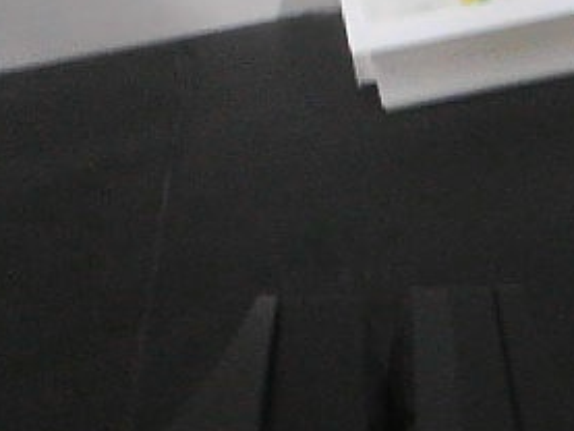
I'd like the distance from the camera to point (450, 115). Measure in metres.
about 0.620 m
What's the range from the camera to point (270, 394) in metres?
about 0.099 m
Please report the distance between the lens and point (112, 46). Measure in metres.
about 0.838 m
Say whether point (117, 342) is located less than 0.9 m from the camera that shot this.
yes
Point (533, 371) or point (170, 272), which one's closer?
point (533, 371)
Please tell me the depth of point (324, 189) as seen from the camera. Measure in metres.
about 0.579 m
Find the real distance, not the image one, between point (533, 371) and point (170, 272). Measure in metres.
about 0.452 m
